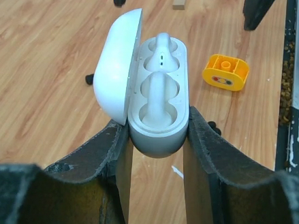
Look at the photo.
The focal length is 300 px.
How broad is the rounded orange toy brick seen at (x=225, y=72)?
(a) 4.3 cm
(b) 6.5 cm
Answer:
b
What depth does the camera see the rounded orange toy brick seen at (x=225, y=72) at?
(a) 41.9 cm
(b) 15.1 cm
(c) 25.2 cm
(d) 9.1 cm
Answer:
a
